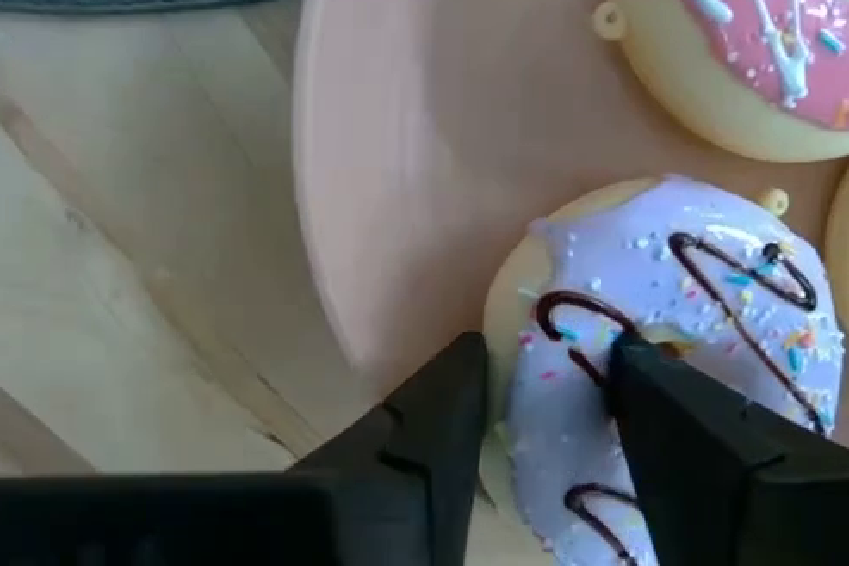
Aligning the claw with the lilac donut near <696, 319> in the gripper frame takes 2 cm to the right and 1 cm up.
